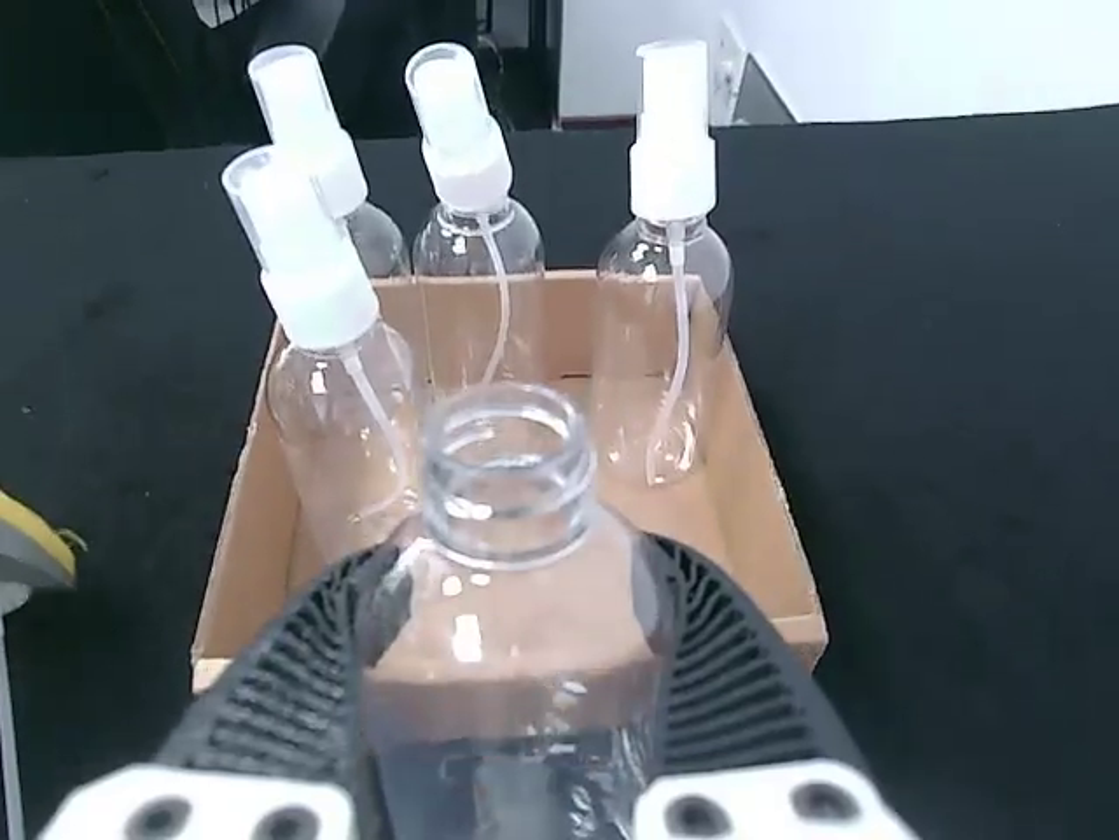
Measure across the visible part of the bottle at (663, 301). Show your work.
Real size ≈ 14.2 cm
Edge pixels: (653, 485), (679, 42)
Apparent size = √((679 − 653)² + (485 − 42)²) = 444 px
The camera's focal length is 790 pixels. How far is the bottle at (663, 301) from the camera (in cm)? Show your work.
Depth = focal length × real size / apparent size = 790 × 14.2 / 444 = 25.3 cm
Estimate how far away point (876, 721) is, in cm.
22.5
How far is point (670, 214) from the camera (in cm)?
22.4
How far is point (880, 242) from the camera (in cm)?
35.6
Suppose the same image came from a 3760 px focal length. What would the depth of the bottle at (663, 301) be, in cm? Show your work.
Depth = focal length × real size / apparent size = 3760 × 14.2 / 444 = 120.3 cm
